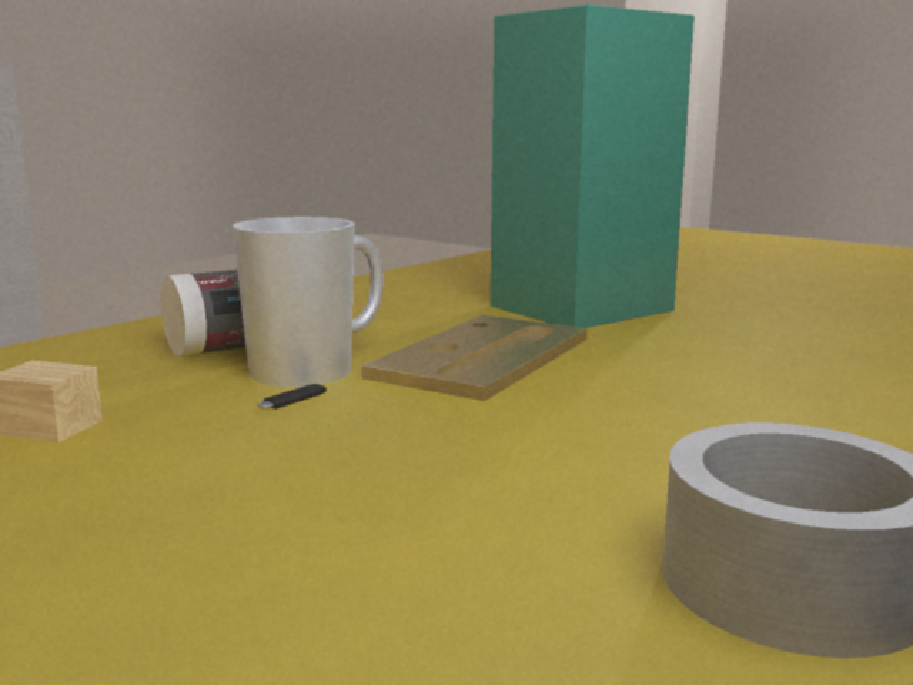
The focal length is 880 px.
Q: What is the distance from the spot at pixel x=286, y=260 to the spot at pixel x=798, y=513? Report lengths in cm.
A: 36.3
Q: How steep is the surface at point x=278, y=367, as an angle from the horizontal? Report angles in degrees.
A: 87
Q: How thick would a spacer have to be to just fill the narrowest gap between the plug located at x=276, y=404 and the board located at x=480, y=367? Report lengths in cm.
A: 3.7
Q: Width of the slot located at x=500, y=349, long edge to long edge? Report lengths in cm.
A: 2.7
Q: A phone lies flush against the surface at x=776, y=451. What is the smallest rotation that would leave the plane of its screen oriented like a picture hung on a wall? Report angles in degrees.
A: 0
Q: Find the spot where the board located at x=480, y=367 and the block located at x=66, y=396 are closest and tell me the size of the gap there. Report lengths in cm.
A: 16.8
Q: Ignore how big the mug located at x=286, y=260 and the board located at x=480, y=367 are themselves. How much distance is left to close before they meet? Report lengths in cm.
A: 1.2
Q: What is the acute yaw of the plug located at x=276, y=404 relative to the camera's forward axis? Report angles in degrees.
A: 40
